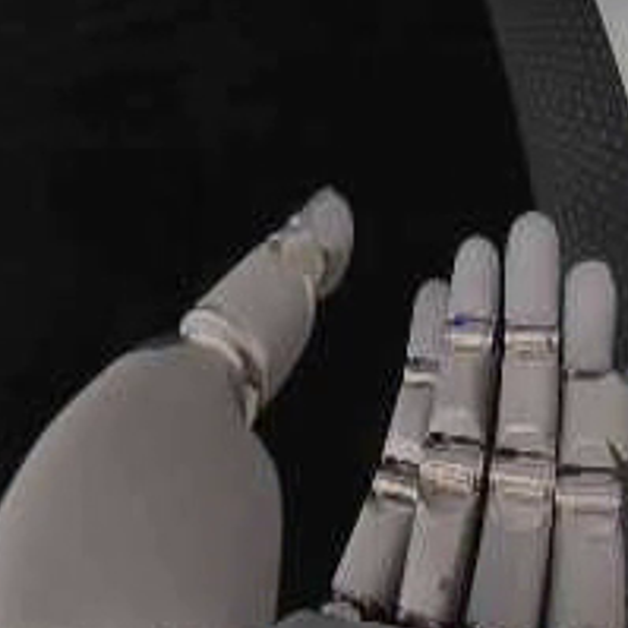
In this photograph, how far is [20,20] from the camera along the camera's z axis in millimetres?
762

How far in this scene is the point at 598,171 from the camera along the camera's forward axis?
242 mm

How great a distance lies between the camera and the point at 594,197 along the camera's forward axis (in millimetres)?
249

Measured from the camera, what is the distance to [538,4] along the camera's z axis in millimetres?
285

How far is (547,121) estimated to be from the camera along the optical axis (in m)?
0.300

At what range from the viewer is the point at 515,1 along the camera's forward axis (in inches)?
12.59

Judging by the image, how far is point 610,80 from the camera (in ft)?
0.706

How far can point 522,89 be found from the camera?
1.103ft
